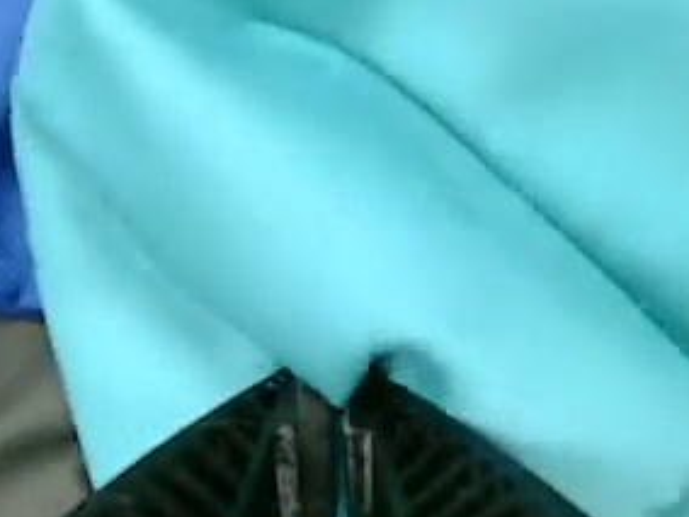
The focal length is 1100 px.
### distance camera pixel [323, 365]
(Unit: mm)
approximately 133 mm

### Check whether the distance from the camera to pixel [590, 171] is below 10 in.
yes

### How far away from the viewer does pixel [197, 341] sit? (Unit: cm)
approximately 14.6 cm

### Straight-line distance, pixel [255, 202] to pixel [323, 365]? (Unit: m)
approximately 0.021 m

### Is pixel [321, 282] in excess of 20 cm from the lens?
no

